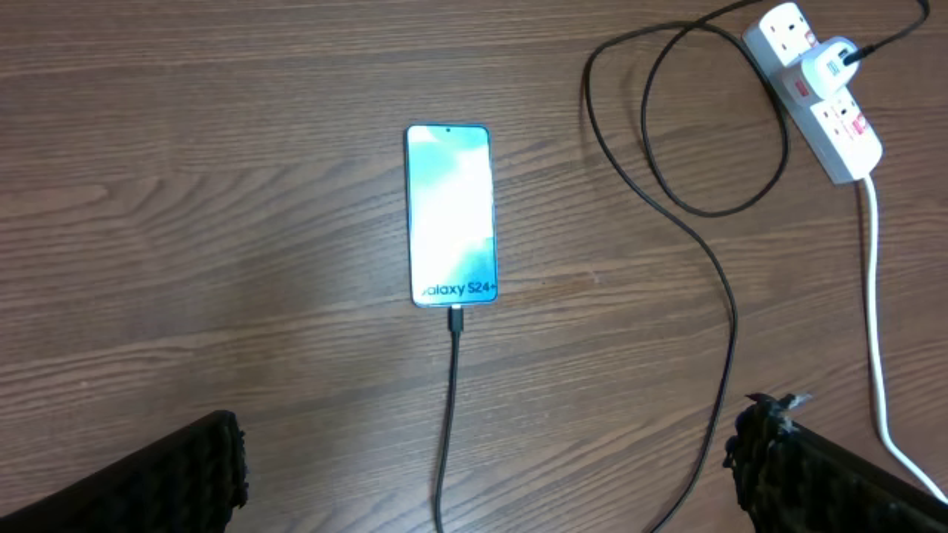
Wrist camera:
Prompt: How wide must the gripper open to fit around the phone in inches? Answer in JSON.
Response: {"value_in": 3.0}

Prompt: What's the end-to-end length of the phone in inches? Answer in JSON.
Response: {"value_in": 6.2}

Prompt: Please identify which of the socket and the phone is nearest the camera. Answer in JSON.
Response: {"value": "phone"}

